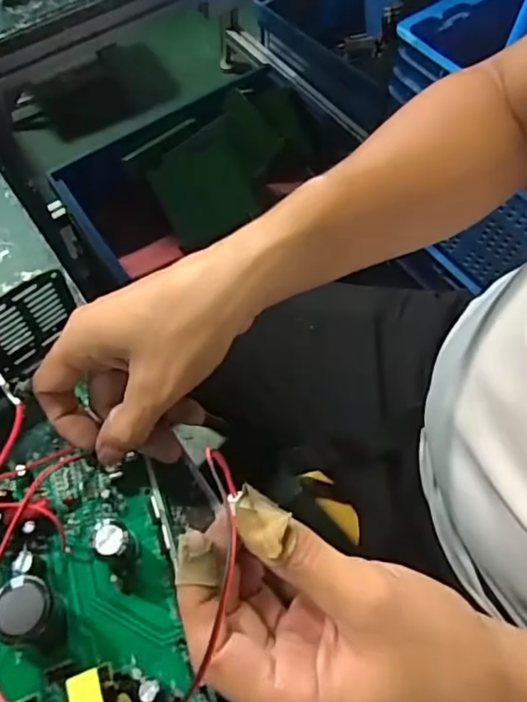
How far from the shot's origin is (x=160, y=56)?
1315 mm

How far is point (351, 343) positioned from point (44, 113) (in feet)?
3.763

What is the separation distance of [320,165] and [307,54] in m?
0.333

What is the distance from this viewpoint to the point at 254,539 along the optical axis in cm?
24.8

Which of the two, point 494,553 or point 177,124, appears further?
point 177,124

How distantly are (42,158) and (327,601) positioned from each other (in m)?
1.317

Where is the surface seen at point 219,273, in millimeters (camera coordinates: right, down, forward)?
(-22, -38, 264)

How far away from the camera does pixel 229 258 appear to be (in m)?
0.269

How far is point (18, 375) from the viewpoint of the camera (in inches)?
12.95

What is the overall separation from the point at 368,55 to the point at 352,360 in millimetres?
1139

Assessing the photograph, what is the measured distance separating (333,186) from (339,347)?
262mm

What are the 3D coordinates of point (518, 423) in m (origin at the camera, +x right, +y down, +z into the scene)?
(0.149, 0.039, 0.356)

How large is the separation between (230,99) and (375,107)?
316 mm

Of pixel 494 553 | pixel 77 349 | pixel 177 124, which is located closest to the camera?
pixel 77 349

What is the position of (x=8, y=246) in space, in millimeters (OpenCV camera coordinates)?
(-174, -72, 364)

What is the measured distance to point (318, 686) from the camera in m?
0.231

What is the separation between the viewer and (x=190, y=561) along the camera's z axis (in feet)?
0.788

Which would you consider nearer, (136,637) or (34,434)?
(136,637)

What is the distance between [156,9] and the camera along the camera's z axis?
534mm

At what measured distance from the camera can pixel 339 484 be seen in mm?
601

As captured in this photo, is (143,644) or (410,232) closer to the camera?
(143,644)

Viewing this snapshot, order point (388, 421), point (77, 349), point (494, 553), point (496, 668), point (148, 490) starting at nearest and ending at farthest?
point (496, 668), point (77, 349), point (148, 490), point (494, 553), point (388, 421)

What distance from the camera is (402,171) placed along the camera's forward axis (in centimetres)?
31.1
